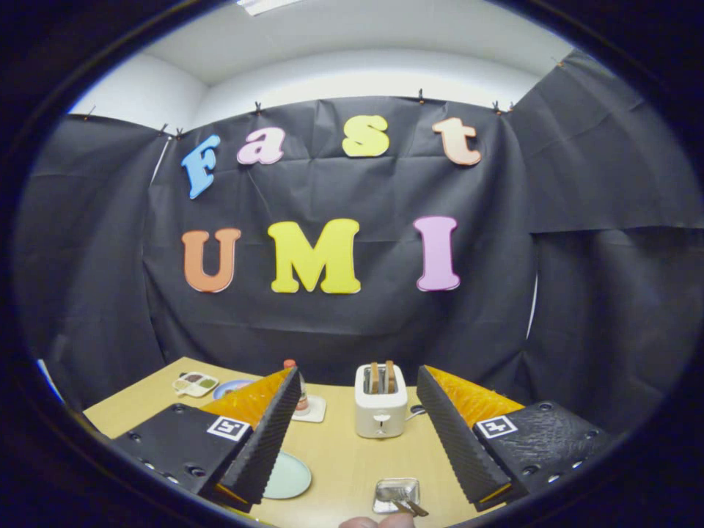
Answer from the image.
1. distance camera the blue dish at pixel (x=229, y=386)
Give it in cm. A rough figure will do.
around 62 centimetres
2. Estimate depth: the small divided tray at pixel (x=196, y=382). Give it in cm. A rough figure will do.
around 60 centimetres
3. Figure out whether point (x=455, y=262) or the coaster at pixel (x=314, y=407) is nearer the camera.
the coaster at pixel (x=314, y=407)
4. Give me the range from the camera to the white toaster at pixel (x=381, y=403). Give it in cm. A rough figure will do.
around 42 centimetres
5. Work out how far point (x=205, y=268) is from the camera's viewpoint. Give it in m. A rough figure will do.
around 0.88 metres
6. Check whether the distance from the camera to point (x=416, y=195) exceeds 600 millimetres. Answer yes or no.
yes
